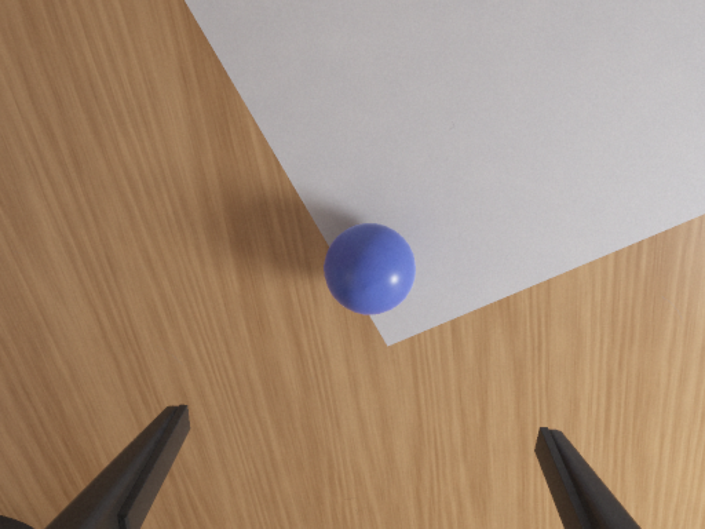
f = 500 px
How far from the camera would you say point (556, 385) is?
Estimated at 260 millimetres.
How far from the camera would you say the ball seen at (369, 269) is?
I'd say 199 millimetres.
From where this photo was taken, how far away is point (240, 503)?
309 millimetres or so.
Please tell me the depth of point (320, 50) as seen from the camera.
It's roughly 204 millimetres from the lens.
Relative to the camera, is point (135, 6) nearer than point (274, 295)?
yes
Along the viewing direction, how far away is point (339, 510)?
306 millimetres or so.
